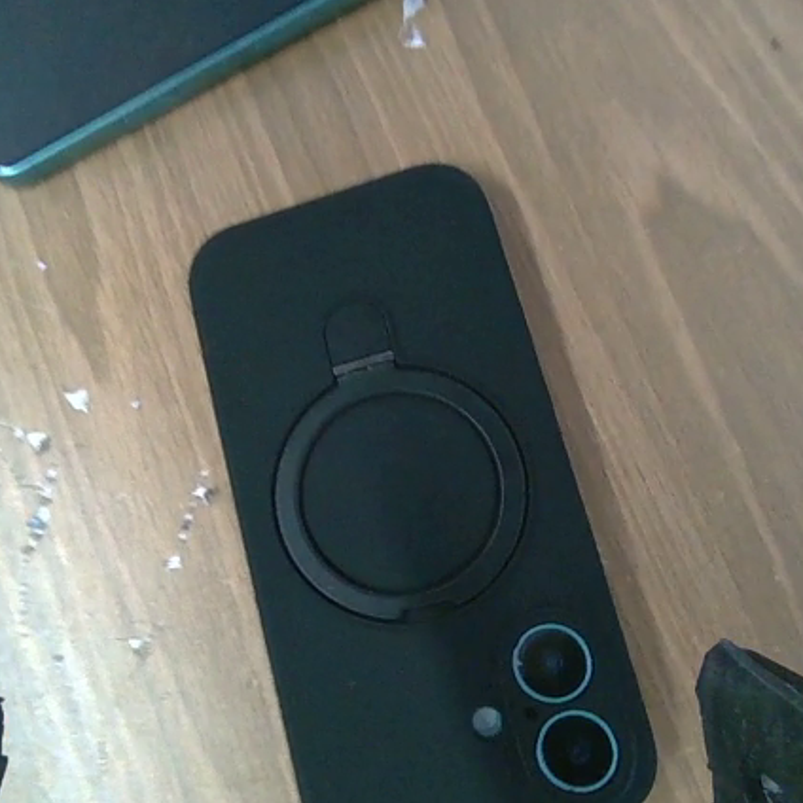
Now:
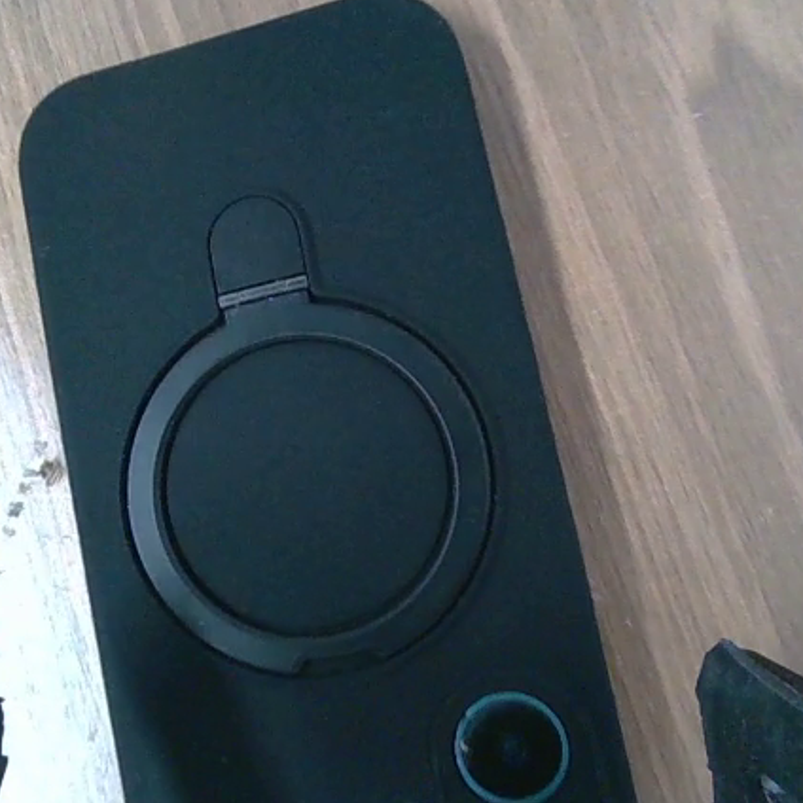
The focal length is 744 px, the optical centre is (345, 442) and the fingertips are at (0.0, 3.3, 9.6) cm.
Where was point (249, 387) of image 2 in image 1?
[356, 427]
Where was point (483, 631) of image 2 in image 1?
[527, 582]
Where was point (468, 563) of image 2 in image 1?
[514, 536]
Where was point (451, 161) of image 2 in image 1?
[485, 271]
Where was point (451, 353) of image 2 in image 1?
[493, 397]
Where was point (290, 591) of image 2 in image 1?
[392, 563]
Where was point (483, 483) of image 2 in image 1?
[520, 483]
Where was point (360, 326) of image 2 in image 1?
[431, 383]
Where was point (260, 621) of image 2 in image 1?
[372, 584]
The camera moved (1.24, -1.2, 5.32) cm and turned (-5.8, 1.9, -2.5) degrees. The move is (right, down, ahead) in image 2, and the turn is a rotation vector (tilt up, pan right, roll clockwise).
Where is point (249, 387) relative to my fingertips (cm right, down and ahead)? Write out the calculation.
Match in image 1: (356, 427)
Lens distortion: small
Corrected for the turn = (356, 427) rotated by (5.8, -1.9, 2.5) degrees = (334, 351)
Parallax in x = 334 − 249 = 85 px
Pixels from centre = 334 − 345 = -11 px
Depth = (focal length × move right − pixels from centre × move ahead) ÷ parallax = (744 × 1.24 − (-11) × 5.32) ÷ 85 = (922.56 − (-58.52)) ÷ 85 = 981.08 ÷ 85 = 11.5 cm
Right of the camera = (x − centre x) × depth ÷ focal length = (249 − 345) × 11.5 ÷ 744 = -1.5 cm
Down from the camera = (y − centre y) × depth ÷ focal length = (387 − 442) × 11.5 ÷ 744 = -0.9 cm
Offset = (right, down, depth) − fingertips = (-1.5, -0.9, 11.5) − (0.0, 3.3, 9.6) = (-1.5, -4.2, 1.9) cm
Between the fingers? no
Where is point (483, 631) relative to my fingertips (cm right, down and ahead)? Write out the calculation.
Match in image 1: (527, 582)
Lens distortion: small
Corrected for the turn = (527, 582) rotated by (5.8, -1.9, 2.5) degrees = (494, 512)
Parallax in y = 512 − 631 = -119 px
Pixels from centre = 512 − 442 = 70 px
Depth = (focal length × move down − pixels from centre × move ahead) ÷ parallax = (744 × (-1.2) − 70 × 5.32) ÷ (-119) = (-892.8 − 372.4) ÷ (-119) = -1265.2 ÷ (-119) = 10.6 cm
Right of the camera = (x − centre x) × depth ÷ focal length = (483 − 345) × 10.6 ÷ 744 = 2.0 cm
Down from the camera = (y − centre y) × depth ÷ focal length = (631 − 442) × 10.6 ÷ 744 = 2.7 cm
Offset = (right, down, depth) − fingertips = (2.0, 2.7, 10.6) − (0.0, 3.3, 9.6) = (2.0, -0.6, 1.0) cm
Between the fingers? maybe
